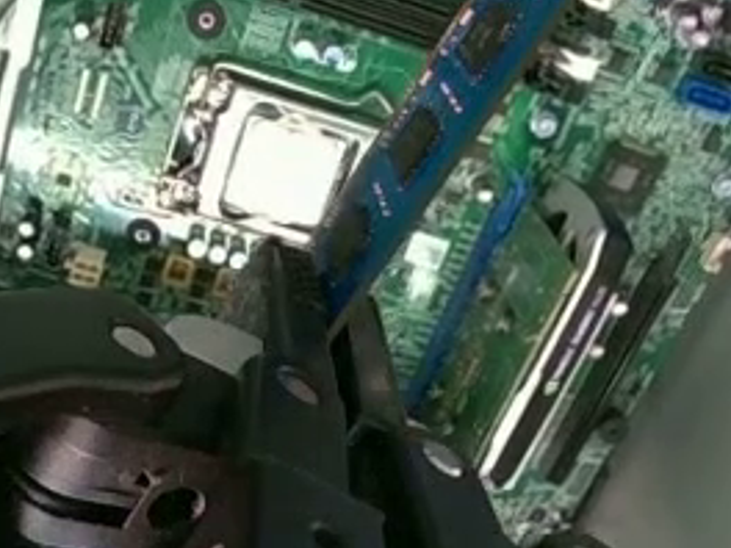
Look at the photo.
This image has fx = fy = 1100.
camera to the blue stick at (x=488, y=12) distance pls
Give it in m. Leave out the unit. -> 0.165
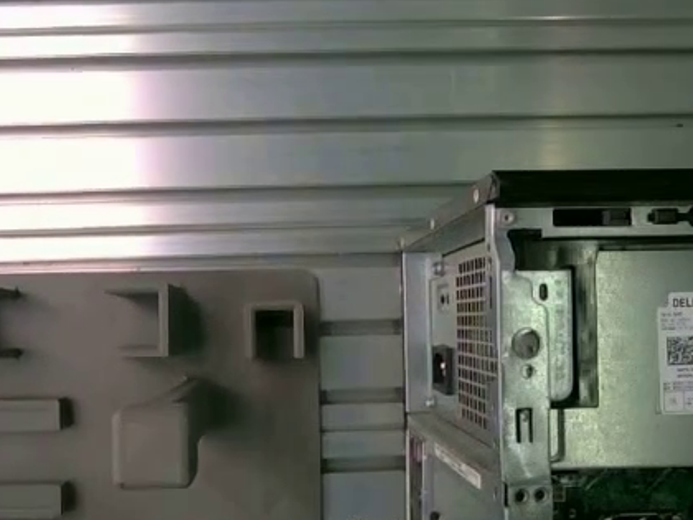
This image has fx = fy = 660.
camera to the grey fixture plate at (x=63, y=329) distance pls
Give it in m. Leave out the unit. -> 0.358
